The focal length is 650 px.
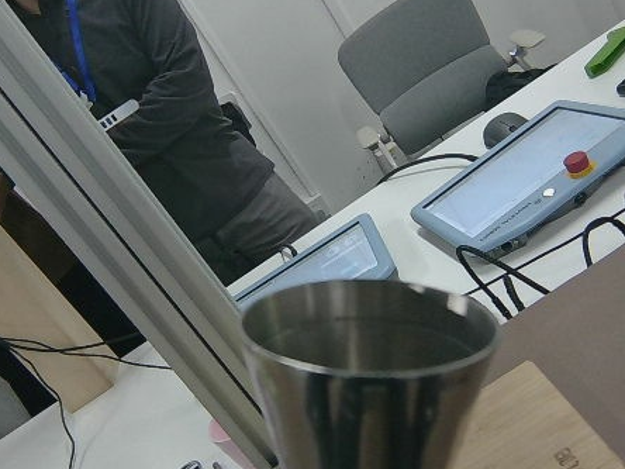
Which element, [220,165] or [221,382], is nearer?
[221,382]

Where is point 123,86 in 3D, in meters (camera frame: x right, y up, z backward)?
(-0.390, 0.305, -1.335)

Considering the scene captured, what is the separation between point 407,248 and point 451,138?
0.33 m

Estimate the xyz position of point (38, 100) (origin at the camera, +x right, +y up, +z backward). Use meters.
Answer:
(-0.172, 0.084, -0.407)

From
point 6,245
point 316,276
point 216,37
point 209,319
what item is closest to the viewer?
point 209,319

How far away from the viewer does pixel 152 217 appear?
1.454 feet

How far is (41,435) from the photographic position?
1170 millimetres

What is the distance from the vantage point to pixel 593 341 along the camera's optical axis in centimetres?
48.0

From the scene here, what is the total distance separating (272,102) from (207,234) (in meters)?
1.04

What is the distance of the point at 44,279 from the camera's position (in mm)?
1164

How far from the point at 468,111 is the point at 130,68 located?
1.11 metres

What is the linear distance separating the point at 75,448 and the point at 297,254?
0.47m

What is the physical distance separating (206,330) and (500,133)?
73.5 cm

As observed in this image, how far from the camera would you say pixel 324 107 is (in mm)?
2418

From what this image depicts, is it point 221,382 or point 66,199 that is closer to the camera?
point 66,199

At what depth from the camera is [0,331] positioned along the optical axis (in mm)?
1097

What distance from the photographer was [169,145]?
135.1 cm

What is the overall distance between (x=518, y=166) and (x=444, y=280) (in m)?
0.21

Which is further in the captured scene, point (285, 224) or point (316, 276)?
point (285, 224)

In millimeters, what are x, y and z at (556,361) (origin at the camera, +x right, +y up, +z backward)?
(179, -93, -485)

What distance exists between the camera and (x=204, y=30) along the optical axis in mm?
2237

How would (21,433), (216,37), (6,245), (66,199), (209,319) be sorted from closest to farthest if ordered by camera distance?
(66,199) → (209,319) → (6,245) → (21,433) → (216,37)

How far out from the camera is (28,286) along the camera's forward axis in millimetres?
1109
